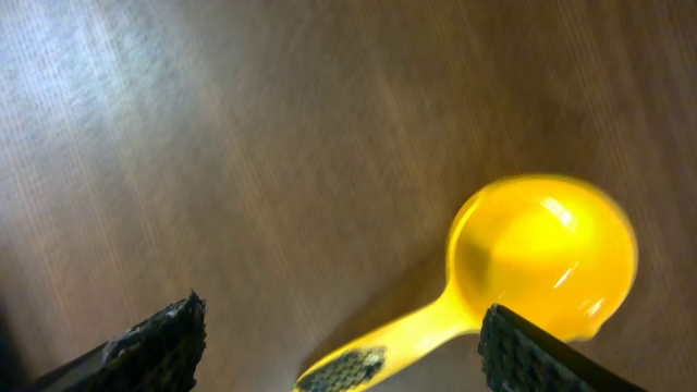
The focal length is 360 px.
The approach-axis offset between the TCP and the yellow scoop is 6.2 cm.
